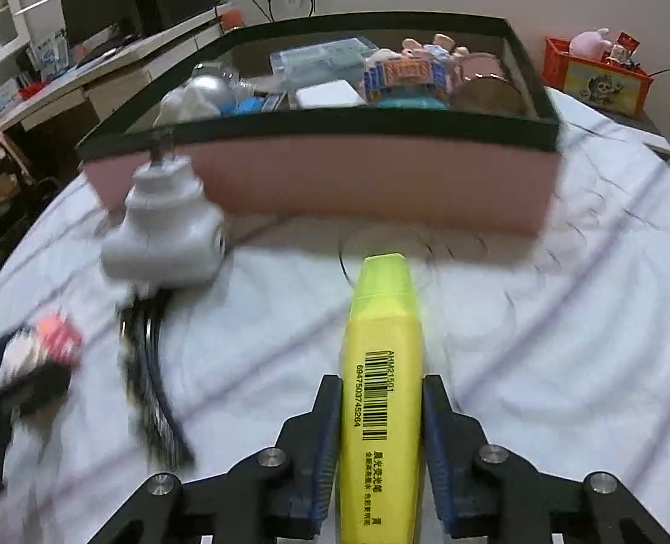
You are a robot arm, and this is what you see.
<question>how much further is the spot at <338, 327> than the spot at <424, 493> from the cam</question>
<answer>2 inches</answer>
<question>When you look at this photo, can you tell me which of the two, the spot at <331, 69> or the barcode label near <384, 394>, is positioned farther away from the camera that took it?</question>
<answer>The spot at <331, 69></answer>
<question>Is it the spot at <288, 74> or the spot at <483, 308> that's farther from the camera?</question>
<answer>The spot at <288, 74></answer>
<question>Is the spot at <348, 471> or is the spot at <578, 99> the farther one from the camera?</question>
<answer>The spot at <578, 99></answer>
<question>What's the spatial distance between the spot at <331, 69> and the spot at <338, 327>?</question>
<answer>9 inches</answer>
